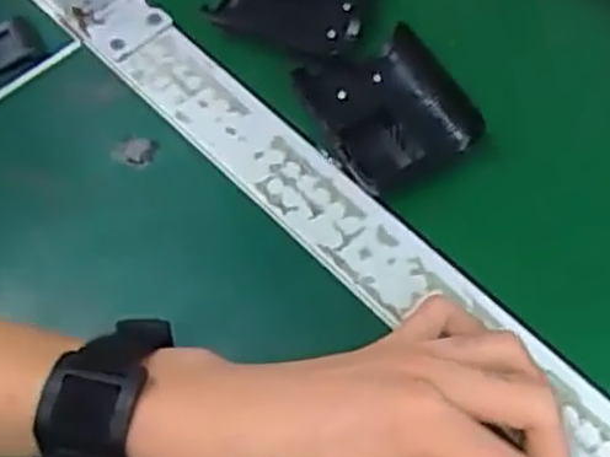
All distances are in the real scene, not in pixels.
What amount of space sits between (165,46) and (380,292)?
0.187 metres

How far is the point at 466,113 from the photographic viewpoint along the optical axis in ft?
1.328

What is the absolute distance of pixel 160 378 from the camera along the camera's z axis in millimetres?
319

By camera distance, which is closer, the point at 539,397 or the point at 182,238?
the point at 539,397

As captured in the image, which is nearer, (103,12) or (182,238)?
(182,238)

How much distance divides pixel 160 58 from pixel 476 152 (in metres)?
0.178

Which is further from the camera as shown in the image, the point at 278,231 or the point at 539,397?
the point at 278,231

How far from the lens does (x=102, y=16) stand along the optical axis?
18.51 inches

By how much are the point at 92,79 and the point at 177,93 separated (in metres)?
0.045

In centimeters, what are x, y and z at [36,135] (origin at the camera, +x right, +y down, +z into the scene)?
(-13.6, -4.7, 44.4)

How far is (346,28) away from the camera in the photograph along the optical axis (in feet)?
1.463

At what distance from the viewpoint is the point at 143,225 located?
0.417 metres

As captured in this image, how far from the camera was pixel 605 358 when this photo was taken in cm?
47.9

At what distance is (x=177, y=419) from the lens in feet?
1.015

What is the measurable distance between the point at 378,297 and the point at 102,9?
8.77 inches

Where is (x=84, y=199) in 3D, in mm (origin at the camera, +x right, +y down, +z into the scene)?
(-108, -14, 427)

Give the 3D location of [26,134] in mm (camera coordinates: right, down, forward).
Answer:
(-141, -48, 445)

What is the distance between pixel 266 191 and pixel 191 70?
0.280 ft

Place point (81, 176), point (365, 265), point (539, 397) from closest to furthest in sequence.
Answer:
point (539, 397)
point (365, 265)
point (81, 176)

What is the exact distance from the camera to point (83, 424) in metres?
0.310

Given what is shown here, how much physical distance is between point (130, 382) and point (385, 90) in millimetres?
204

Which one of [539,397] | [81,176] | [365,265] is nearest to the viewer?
[539,397]

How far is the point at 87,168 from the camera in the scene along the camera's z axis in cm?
43.2
